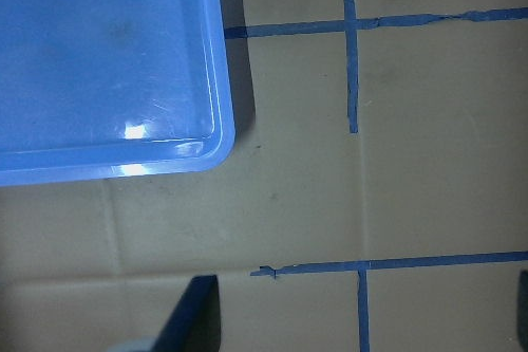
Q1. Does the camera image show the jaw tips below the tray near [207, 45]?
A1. Yes.

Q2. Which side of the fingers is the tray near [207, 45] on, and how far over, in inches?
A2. From here, 5in left.

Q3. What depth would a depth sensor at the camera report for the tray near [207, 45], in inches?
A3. Approximately 17in.

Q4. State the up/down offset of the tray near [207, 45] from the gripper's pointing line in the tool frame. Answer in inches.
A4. I'd say 3in up.

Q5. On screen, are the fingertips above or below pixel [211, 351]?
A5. The fingertips appear above pixel [211, 351] in the 2D image.

